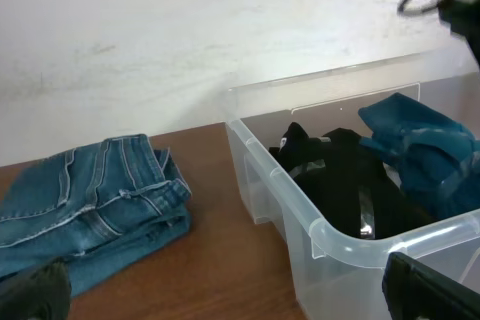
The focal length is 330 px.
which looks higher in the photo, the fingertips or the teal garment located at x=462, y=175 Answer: In the photo, the teal garment located at x=462, y=175 appears higher than the fingertips.
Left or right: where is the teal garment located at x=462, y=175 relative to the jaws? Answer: I'm going with right.
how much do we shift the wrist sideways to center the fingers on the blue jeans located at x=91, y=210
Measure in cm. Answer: 13.2 centimeters left or so.
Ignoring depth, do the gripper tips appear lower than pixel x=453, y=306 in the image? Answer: No.
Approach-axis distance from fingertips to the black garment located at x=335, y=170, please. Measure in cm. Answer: Something like 21.5 centimeters.
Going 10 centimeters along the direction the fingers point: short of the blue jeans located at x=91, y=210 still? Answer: yes
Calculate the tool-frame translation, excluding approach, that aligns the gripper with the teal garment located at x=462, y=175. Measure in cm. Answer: In gripper coordinates, pointing the fingers straight at the teal garment located at x=462, y=175 calls for a shift of 20.5 centimeters right and 6.7 centimeters down.
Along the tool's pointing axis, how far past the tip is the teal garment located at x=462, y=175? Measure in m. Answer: Roughly 0.177 meters ahead of the tips.
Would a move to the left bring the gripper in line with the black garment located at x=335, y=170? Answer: no
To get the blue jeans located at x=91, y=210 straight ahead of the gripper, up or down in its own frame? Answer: To aim directly at the blue jeans located at x=91, y=210, the end effector must shift, in its own frame, down.
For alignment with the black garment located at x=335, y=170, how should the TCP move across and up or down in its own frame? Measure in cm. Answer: Move the gripper 10.6 centimeters right and 8.3 centimeters down.
